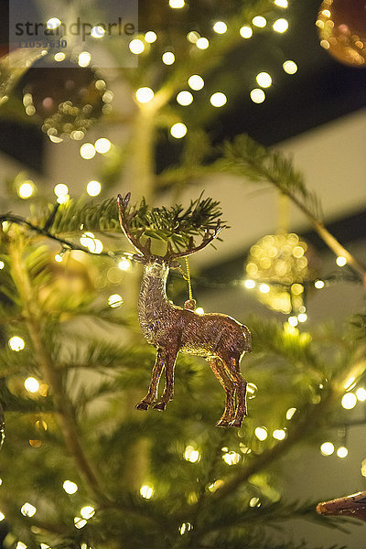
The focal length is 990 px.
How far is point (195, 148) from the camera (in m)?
0.912
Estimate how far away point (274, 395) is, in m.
0.827
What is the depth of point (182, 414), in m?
0.739
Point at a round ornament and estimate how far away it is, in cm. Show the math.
Location: (66, 100)
Edges: (23, 94), (110, 106)
Size in the image = √((110 - 23)² + (106 - 94)²) = 88 px
Physical size ≈ 7.0 cm
Depth = focal length · physical size / size in the image = 990 · 7.0 / 88 = 78.8 cm
